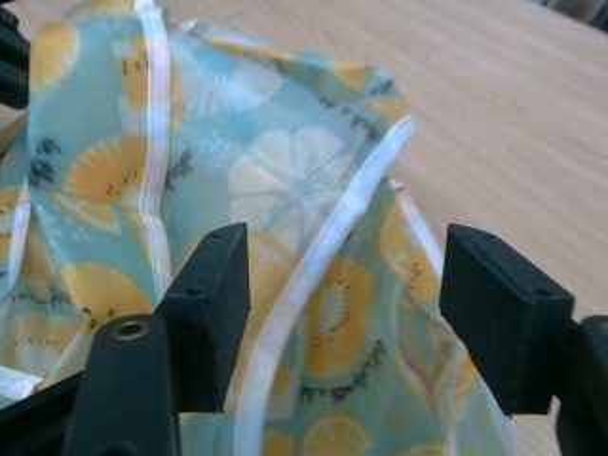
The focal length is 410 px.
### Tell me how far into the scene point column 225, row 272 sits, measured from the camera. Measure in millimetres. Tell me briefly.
Looks like 80 mm.

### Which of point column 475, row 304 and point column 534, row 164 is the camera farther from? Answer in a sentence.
Point column 534, row 164, it's more distant.

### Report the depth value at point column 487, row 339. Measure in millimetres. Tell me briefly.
Estimated at 82 mm.

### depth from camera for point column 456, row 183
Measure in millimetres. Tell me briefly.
Close to 284 mm.

